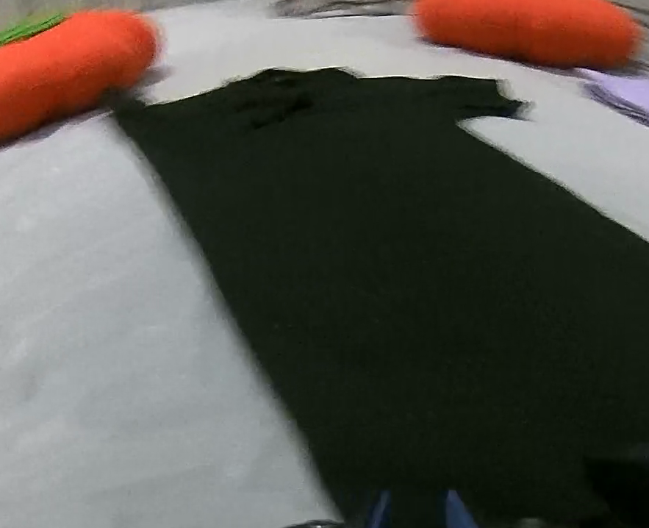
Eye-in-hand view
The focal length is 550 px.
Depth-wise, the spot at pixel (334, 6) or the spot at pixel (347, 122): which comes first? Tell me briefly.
The spot at pixel (347, 122) is nearer the lens.
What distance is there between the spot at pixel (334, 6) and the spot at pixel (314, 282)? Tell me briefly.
roughly 104.1 cm
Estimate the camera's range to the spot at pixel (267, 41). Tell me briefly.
Approximately 90.6 cm.
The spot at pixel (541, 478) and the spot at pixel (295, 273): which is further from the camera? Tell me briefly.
Looks like the spot at pixel (295, 273).
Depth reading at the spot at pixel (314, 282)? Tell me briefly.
I'd say 29.3 cm.
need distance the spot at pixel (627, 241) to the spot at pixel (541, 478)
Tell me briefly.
Looks like 21.8 cm.
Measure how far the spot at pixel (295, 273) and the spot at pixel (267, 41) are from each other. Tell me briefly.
Approximately 73.1 cm.
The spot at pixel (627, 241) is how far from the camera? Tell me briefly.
Somewhere near 33.5 cm.
